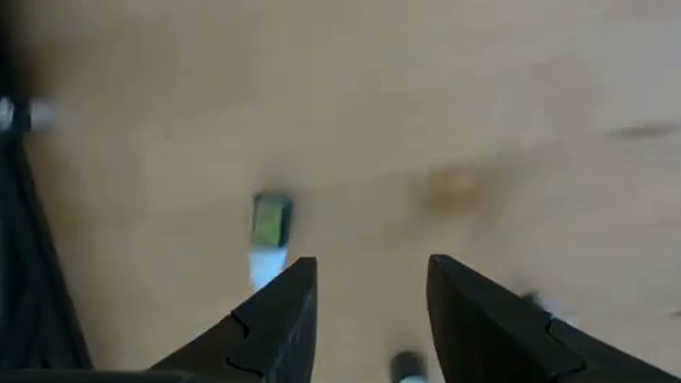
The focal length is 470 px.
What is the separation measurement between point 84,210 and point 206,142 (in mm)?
72

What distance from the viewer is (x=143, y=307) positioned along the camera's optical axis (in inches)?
9.28

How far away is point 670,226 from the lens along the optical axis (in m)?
0.221

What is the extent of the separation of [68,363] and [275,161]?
14.4 centimetres

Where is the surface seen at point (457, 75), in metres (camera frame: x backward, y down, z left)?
(-0.210, -0.051, -0.051)

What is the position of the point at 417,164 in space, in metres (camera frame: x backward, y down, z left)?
(-0.218, -0.013, -0.035)

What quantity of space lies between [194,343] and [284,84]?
16.3 centimetres

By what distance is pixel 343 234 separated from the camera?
0.226 meters

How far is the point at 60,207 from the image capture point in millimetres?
226

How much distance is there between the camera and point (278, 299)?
8.0cm

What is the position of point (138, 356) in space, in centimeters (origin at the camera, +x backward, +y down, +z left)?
(-24.1, 8.7, 10.8)

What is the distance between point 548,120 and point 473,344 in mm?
162

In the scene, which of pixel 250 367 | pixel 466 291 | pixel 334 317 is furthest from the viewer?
pixel 334 317

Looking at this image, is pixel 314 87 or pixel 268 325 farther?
pixel 314 87

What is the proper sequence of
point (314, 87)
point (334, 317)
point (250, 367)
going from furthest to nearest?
point (334, 317), point (314, 87), point (250, 367)

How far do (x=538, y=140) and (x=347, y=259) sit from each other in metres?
0.103

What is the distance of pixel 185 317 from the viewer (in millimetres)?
236

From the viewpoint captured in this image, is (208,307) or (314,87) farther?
(208,307)

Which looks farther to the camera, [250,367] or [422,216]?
[422,216]

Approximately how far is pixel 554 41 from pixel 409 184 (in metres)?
0.087

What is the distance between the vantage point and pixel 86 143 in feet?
0.720

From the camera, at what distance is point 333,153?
0.218m

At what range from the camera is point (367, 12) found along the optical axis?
0.675 ft
